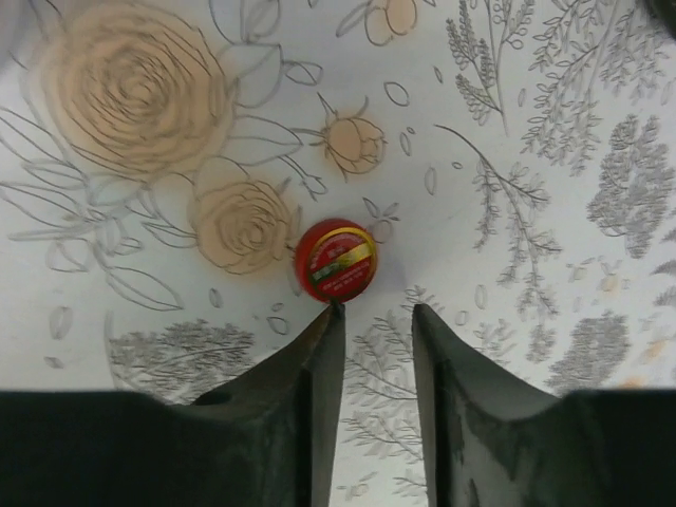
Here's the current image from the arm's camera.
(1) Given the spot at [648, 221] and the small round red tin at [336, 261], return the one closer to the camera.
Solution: The small round red tin at [336, 261] is the nearer one.
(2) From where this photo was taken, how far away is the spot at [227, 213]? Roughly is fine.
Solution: Looks like 5 inches.
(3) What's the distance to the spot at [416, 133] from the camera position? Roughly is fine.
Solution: Depth: 6 inches.
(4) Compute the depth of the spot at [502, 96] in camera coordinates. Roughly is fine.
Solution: Close to 6 inches.
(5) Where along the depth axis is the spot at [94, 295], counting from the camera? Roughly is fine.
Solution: It's roughly 5 inches from the lens.
